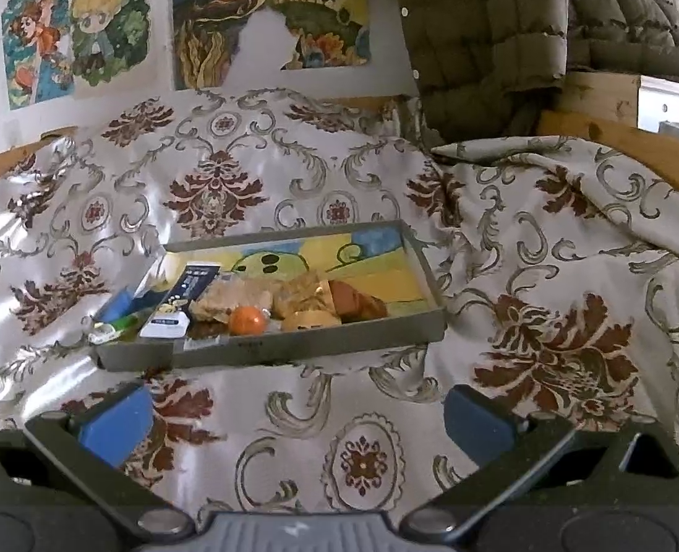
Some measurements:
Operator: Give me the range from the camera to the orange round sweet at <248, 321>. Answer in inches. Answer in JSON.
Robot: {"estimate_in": 16.4}
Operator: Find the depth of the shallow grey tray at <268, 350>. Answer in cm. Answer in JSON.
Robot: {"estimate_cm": 41.6}
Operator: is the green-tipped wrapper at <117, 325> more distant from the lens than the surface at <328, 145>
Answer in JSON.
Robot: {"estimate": false}
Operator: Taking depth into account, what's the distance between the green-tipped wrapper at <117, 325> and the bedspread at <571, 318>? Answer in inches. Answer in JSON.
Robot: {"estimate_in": 17.5}
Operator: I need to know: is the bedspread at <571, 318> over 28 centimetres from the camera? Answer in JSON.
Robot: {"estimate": true}
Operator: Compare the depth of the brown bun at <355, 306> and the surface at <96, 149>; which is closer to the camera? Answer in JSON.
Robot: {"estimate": "brown bun at <355, 306>"}
